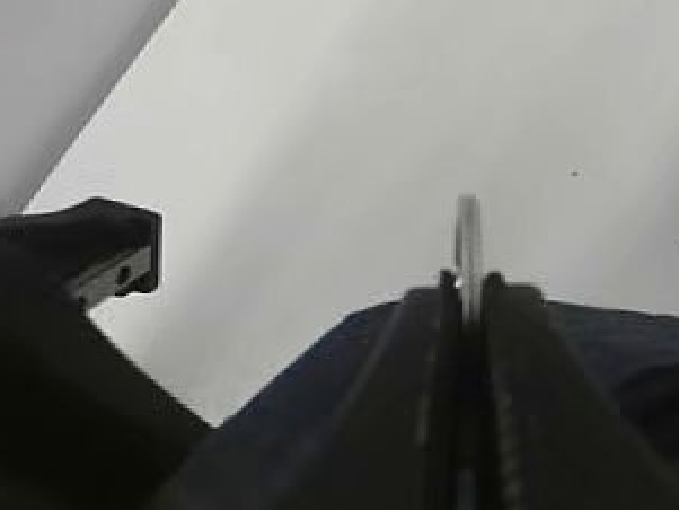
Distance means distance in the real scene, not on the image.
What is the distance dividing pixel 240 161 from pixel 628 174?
0.268 m

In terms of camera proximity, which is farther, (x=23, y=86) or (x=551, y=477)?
(x=23, y=86)

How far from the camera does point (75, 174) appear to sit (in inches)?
30.24

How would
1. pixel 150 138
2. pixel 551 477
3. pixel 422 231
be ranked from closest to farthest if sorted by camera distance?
pixel 551 477 < pixel 422 231 < pixel 150 138

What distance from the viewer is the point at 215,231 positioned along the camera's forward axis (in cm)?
60.3

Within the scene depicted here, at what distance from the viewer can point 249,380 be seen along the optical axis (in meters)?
0.524

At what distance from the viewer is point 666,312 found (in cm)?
36.5

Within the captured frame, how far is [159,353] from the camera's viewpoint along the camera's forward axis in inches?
23.22

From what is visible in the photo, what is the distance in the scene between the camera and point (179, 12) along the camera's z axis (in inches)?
30.18

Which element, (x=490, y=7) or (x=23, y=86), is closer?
(x=490, y=7)

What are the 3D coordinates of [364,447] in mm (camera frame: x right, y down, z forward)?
(2, 14, 87)

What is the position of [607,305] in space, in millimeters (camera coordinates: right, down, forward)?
(94, 18, 385)

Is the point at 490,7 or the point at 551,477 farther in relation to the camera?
the point at 490,7

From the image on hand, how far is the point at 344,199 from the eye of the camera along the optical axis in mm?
529

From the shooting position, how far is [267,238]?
1.848ft

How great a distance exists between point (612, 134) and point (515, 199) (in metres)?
0.049

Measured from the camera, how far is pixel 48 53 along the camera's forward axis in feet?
2.579

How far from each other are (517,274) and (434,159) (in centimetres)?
8.8

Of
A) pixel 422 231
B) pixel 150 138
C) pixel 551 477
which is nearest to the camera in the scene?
pixel 551 477

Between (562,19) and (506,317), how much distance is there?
0.385m

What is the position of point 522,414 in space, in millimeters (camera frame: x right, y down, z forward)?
(15, 13, 90)

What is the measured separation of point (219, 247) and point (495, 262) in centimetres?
19.8

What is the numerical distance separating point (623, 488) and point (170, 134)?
2.068ft
